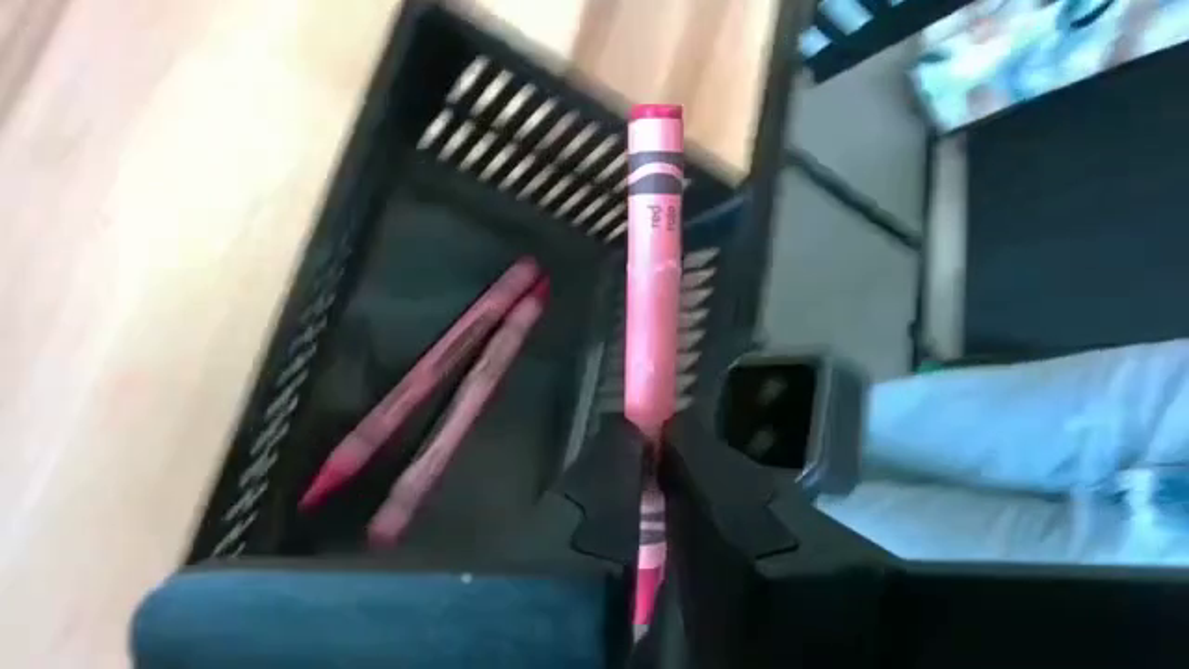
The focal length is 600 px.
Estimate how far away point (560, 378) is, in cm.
20.3
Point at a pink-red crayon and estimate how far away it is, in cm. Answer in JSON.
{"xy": [476, 322], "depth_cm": 18.0}
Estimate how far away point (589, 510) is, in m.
0.068
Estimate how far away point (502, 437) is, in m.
0.190
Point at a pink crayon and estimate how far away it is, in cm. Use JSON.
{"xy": [654, 127], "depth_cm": 9.6}
